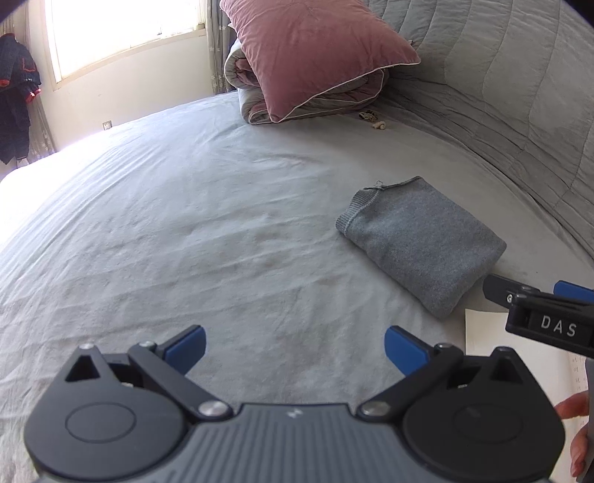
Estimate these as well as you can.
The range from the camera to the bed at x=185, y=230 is 0.41 metres.
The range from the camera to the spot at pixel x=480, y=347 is 0.24 metres.
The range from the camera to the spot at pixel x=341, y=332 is 0.28 metres.
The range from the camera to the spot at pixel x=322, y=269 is 0.34 metres.
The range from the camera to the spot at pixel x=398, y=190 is 0.38 metres.
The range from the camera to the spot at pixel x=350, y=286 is 0.32 metres.
